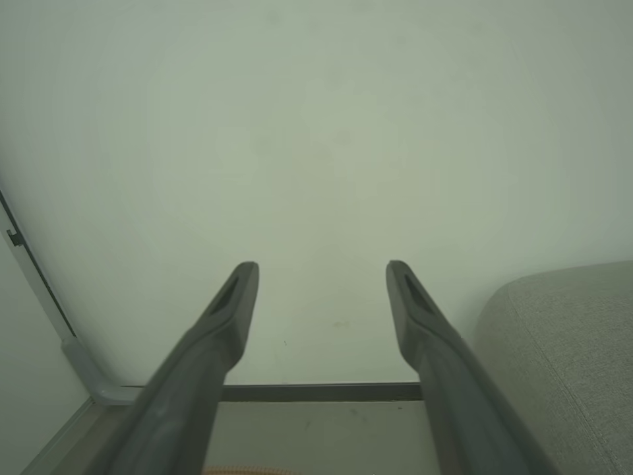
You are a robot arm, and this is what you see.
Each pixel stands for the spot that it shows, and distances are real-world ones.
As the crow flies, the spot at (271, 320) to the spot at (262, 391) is 20.7 centimetres.
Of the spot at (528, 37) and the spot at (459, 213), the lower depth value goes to the spot at (528, 37).
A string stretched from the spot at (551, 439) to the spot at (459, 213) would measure 33.0 centimetres.
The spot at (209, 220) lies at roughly 61.5 centimetres from the camera.
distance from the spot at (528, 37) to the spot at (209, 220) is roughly 55.8 centimetres
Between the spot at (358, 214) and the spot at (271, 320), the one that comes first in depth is the spot at (358, 214).
